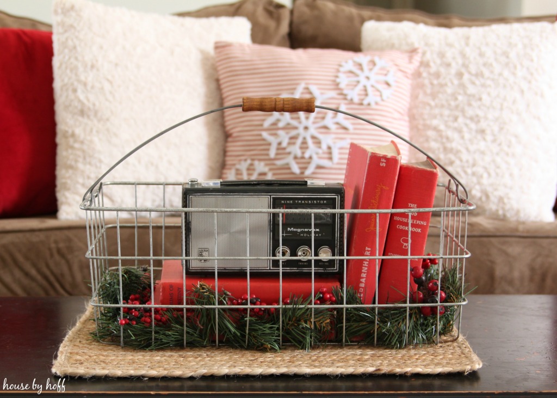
depth reading for the vintage transistor radio: 43.7 inches
depth reading for pixel (237,286): 43.6 inches
3D dist the pink striped pillow located at (310,129) to pixel (109,330): 34.2 inches
depth at the red hardcover book located at (239,285): 43.6 inches
depth at pixel (220,315): 42.9 inches
